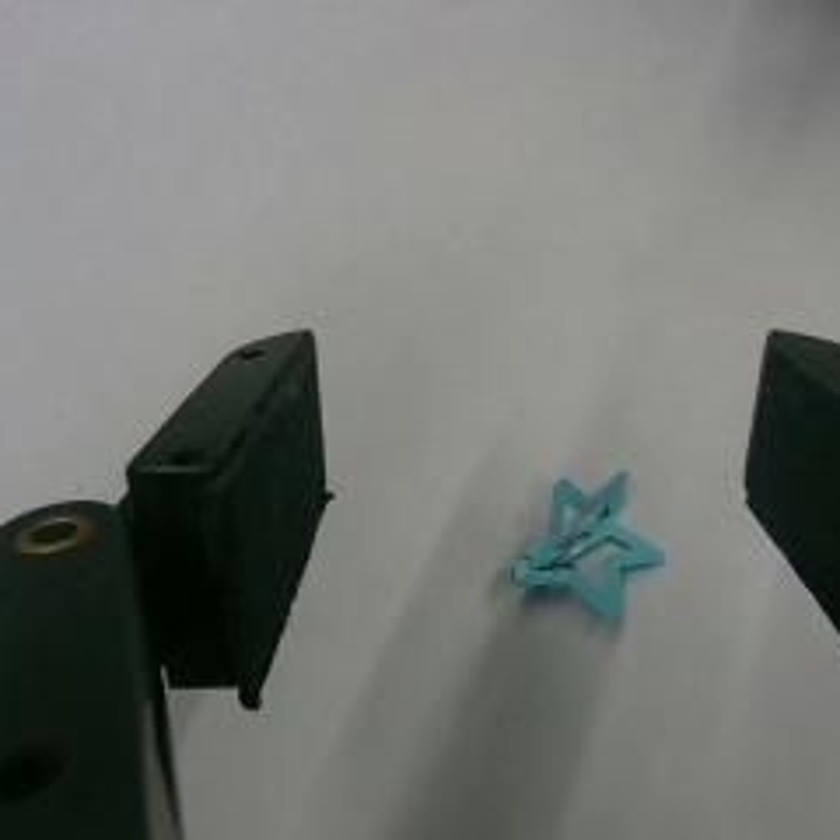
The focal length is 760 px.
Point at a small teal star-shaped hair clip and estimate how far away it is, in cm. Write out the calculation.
Pixel: (547, 565)
Endpoints: (550, 517), (639, 566)
Span in pixels = √((639 − 550)² + (566 − 517)²) = 102 px
Physical span ≈ 1.8 cm
Distance = focal length × physical span ÷ span in pixels = 760 × 1.8 ÷ 102 = 13.4 cm
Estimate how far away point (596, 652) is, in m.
0.13
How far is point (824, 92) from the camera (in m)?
0.21
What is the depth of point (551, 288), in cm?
16.6
